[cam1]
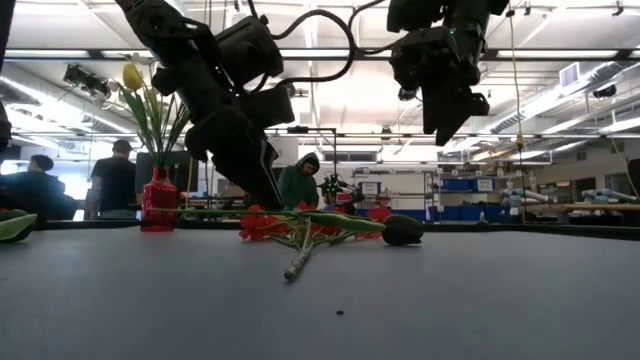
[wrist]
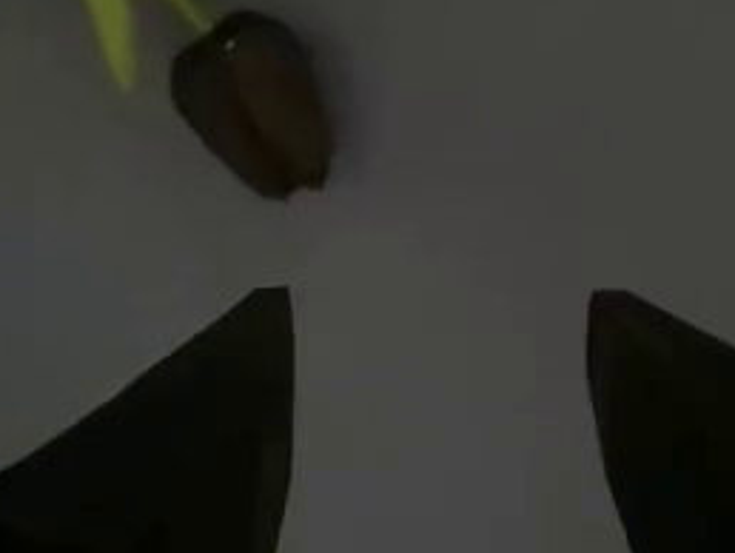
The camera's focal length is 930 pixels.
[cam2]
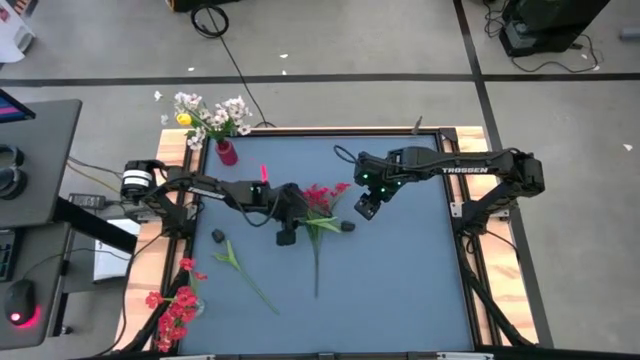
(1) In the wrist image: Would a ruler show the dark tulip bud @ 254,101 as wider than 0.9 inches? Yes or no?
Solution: Yes.
